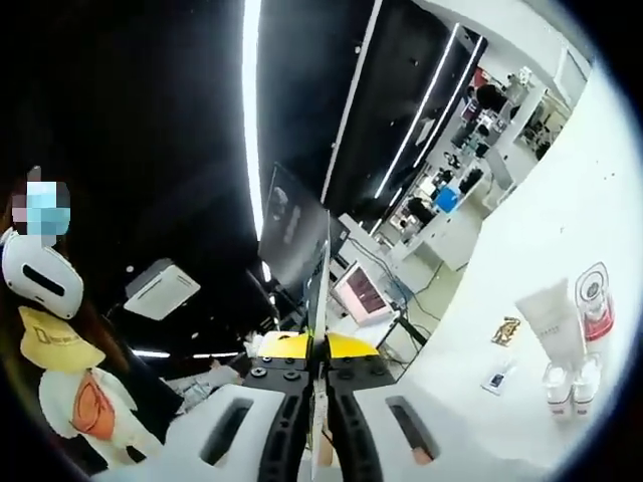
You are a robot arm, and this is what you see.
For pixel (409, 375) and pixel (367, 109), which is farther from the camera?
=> Pixel (367, 109) lies farther out.
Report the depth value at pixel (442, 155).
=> Its depth is about 461 centimetres.
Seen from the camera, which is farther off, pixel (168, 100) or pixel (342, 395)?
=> I'd go with pixel (168, 100).
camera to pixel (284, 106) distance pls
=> Around 209 centimetres.
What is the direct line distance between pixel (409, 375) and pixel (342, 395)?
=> That's roughly 60 centimetres.
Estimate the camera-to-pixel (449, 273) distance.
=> Estimated at 287 centimetres.
